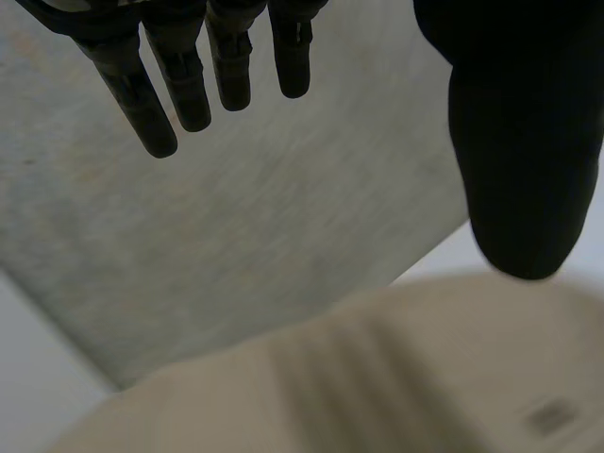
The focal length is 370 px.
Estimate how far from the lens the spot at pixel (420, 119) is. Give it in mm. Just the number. 587
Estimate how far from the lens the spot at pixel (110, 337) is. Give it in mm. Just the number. 545
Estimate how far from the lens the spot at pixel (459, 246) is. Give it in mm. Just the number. 551
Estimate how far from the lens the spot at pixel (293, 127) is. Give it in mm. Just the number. 558
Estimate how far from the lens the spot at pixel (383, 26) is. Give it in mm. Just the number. 565
